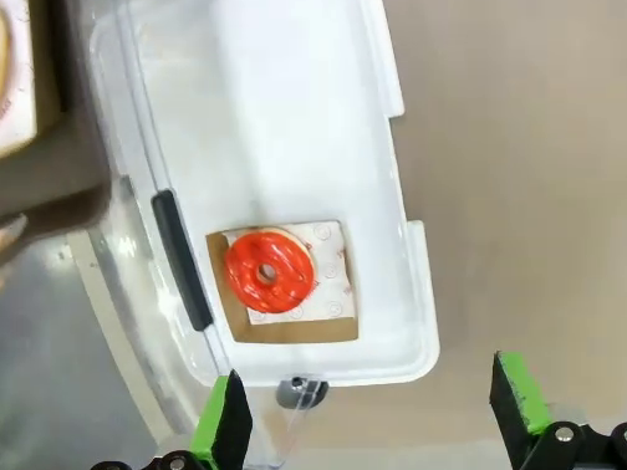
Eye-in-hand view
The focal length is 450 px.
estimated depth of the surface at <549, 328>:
0.455 meters
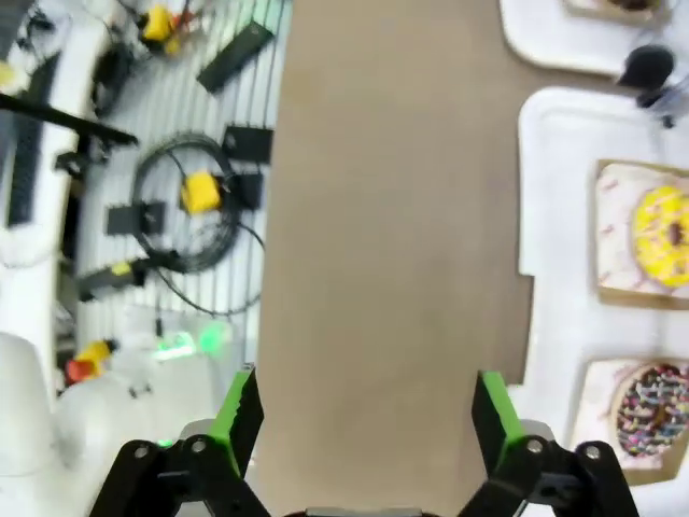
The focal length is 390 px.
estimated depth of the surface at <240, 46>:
0.587 meters
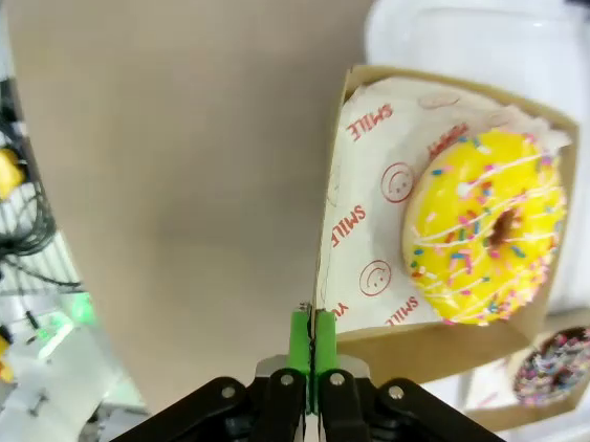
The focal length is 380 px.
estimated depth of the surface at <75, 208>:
0.268 meters
